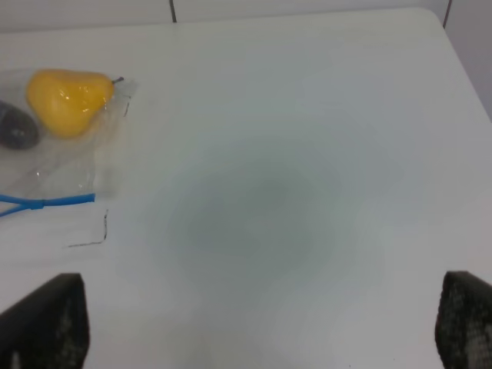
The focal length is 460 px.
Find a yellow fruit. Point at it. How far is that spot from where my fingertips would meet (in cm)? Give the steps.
Where the fingertips would meet: at (262, 306), depth ≈ 12.0 cm
Yellow fruit: at (65, 101), depth ≈ 49.7 cm
Ahead = object depth − fingertip depth = 49.7 − 12.0 = 37.7 cm
Right of the fingertips ≈ -19.5 cm
Down from the fingertips ≈ -12.2 cm
Distance = √(ahead² + right² + down²) = √(37.7² + (-19.5)² + (-12.2)²) = 44.2 cm
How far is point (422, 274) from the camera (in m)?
0.406
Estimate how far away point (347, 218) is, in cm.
45.1
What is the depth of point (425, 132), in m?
0.521
